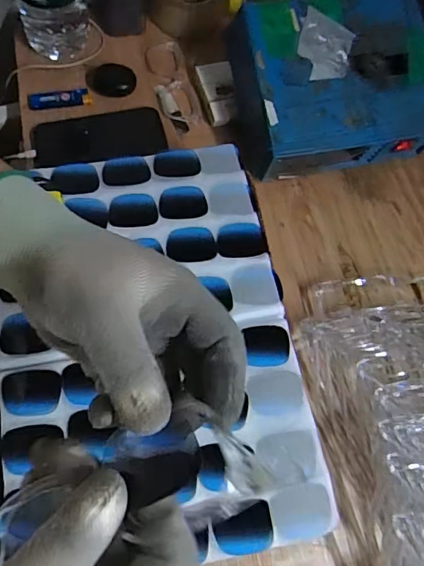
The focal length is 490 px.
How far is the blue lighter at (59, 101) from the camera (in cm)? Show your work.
Opposite edges: (27, 103), (91, 96)
Actual size ≈ 8.7 cm
Size in the image = √((91 − 27)² + (103 − 96)²) = 64 px
Depth = focal length × actual size ÷ size in the image = 490 × 8.7 ÷ 64 = 66.6 cm
